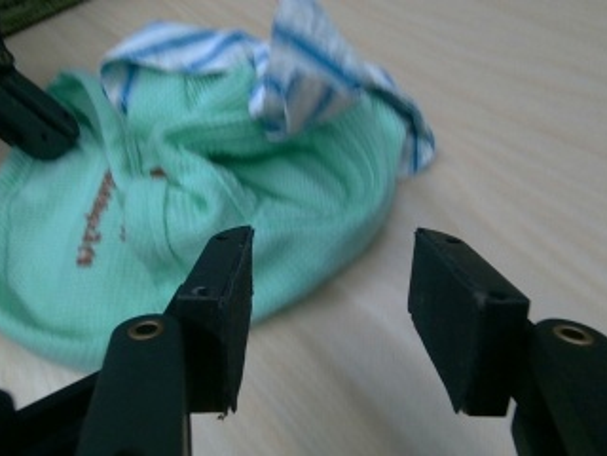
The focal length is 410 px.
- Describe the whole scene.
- A crumpled mint-green piece of fabric with blue and white striped trim and some brown lettering lies on a pale, wood-grained surface. Two black gripper fingers reach in from the bottom of the view, and another dark object shows at the left edge. A bit of something dark green is visible in the top left corner.
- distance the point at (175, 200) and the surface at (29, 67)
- About 0.202 meters.
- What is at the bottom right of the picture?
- A black gripper finger
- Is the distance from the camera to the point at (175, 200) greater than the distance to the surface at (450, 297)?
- Yes.
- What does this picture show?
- It shows an open black gripper in front of a rumpled mint-green fabric item with striped trim on a light wood-look surface.
